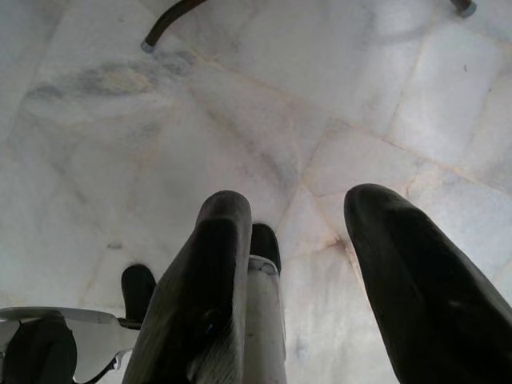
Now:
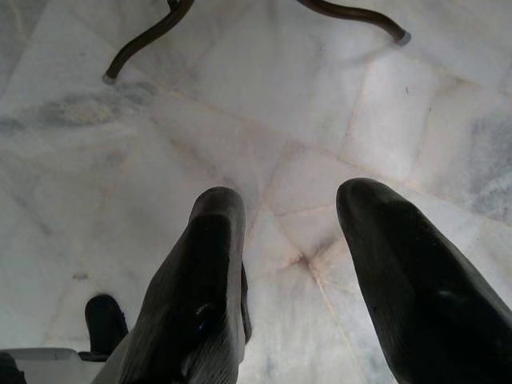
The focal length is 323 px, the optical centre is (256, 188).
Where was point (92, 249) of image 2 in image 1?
[127, 219]
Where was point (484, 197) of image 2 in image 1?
out of view
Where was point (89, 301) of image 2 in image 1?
[124, 270]
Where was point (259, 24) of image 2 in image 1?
out of view
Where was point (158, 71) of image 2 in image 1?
[197, 40]
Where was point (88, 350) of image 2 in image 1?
[124, 317]
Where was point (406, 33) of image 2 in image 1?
[471, 3]
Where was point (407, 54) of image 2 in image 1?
[469, 27]
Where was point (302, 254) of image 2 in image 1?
[339, 237]
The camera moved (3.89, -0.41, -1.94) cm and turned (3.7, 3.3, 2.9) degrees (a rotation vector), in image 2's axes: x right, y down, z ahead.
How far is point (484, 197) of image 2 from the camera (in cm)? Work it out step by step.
Match in image 1: out of view, so can't triangulate
Depth ≈ 64.5 cm
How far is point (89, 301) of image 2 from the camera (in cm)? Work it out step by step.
Match in image 1: (124, 270)
Lens distortion: small
With the camera's turn undone = (124, 270) rotated by (-3.7, -3.3, -2.9) degrees = (104, 302)
Shift in x = 104 - 89 = 15 px
Pixels from centre = 104 - 256 = -152 px
Depth = (focal length · move right - pixels from centre · move ahead) / shift = (323 · 3.89 - (-152) · (-1.94)) / 15 = (1256.47 - 294.88) / 15 = 961.59 / 15 = 64.1 cm
